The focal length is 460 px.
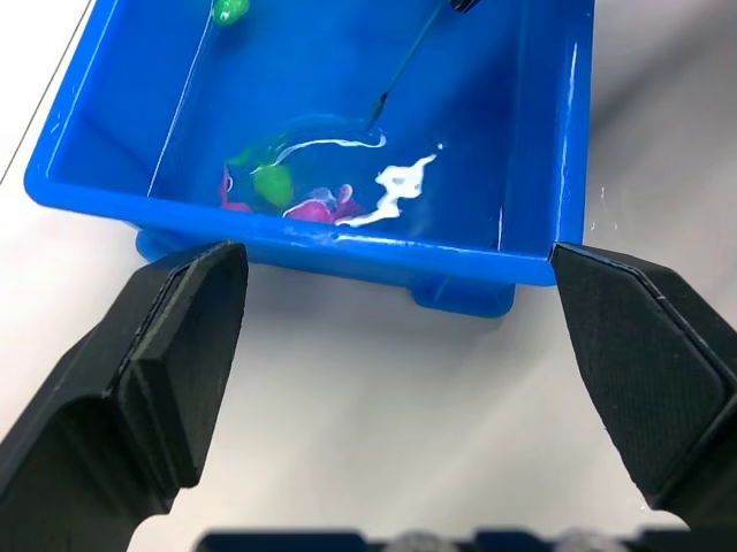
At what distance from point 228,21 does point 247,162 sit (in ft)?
0.294

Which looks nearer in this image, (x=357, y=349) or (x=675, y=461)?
(x=675, y=461)

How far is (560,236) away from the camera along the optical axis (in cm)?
15.6

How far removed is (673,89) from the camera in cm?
24.2

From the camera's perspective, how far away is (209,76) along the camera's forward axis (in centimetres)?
24.3

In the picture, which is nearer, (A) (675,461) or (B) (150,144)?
(A) (675,461)

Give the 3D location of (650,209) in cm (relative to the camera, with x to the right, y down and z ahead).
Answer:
(13.9, -3.2, 21.8)

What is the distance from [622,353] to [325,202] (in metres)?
0.165

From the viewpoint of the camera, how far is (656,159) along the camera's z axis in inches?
8.96

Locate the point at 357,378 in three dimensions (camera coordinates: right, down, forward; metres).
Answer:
(-0.004, 0.049, 0.214)

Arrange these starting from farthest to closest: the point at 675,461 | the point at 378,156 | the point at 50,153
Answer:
1. the point at 378,156
2. the point at 50,153
3. the point at 675,461

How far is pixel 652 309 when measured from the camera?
0.217ft

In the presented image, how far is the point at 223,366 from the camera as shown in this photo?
0.081 metres

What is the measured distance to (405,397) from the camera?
0.211 m

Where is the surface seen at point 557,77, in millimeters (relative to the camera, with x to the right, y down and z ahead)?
(77, -80, 181)

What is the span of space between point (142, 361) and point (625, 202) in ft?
0.749

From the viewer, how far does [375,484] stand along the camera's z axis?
0.655 feet

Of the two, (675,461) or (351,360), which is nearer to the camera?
(675,461)

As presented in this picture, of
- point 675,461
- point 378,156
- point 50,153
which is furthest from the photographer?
point 378,156

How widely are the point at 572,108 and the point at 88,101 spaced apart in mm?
193

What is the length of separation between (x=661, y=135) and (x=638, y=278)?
0.210 metres

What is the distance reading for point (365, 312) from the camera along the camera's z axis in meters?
0.219

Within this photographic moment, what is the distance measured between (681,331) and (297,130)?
0.662 ft
